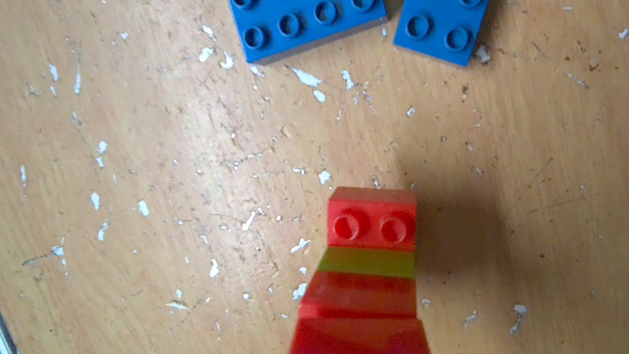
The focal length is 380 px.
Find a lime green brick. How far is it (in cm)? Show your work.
Pixel: (344, 260)
Edges: (322, 257), (414, 265)
Apparent size = sqrt((414 - 322)^2 + (265 - 257)^2) = 92 px
True size: about 2.9 cm
Distance from the camera = focal length * true size / apparent size = 380 * 2.9 / 92 = 12.0 cm
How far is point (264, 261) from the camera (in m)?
0.207
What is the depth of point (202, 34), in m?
0.186
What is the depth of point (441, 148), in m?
0.180
